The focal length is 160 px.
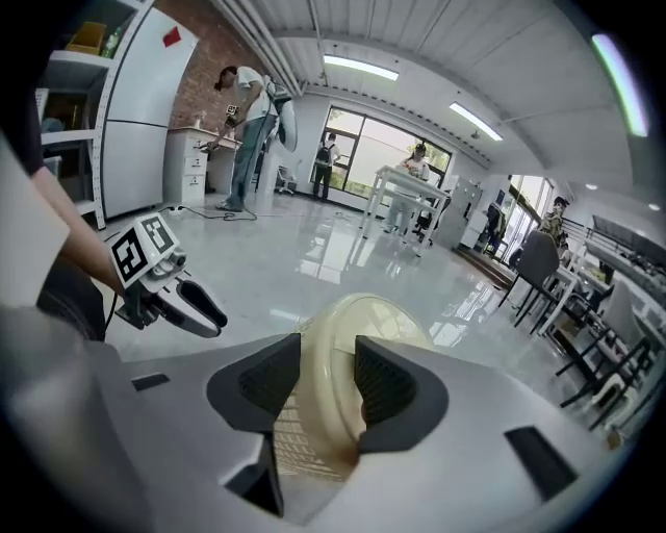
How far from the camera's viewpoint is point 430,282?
3.659 ft

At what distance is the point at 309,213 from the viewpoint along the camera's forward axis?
2.032m

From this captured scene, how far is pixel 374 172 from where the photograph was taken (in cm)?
378.6

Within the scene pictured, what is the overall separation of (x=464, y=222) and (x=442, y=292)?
3773 mm

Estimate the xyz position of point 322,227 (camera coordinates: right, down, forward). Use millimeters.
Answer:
(-78, -357, 1598)

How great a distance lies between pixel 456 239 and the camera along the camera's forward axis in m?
3.552

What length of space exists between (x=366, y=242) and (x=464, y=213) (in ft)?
12.057

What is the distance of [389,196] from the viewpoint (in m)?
1.613

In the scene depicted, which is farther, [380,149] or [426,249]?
[380,149]

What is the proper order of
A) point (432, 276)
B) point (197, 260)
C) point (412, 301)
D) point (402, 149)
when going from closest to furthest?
1. point (197, 260)
2. point (412, 301)
3. point (432, 276)
4. point (402, 149)

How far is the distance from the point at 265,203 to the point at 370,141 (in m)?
3.386

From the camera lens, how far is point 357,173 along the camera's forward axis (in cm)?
383.8

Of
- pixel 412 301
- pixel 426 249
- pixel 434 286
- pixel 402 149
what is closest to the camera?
pixel 412 301

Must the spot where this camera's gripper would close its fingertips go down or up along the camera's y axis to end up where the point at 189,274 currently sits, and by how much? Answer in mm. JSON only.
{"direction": "up", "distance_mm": 32}

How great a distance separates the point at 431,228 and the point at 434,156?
3.490m

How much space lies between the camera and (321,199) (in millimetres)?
3796

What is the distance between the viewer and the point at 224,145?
4.696ft

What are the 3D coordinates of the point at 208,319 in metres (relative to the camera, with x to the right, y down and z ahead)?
(-0.173, 0.082, 0.186)

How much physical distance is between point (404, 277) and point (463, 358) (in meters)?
0.643

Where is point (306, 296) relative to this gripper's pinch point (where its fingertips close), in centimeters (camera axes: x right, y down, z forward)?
(-8.4, 8.0, 49.9)

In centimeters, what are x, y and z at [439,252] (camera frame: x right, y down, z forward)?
(205.1, -18.1, 259.4)

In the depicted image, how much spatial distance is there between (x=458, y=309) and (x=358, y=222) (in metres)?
2.015

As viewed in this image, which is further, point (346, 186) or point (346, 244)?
point (346, 186)

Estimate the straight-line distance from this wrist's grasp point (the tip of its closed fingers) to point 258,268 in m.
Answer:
0.645

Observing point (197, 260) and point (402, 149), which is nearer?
point (197, 260)

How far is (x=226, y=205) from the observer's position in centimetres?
128.2

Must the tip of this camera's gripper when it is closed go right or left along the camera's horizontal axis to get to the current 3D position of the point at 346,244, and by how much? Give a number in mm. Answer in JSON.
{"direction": "right", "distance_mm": 146}
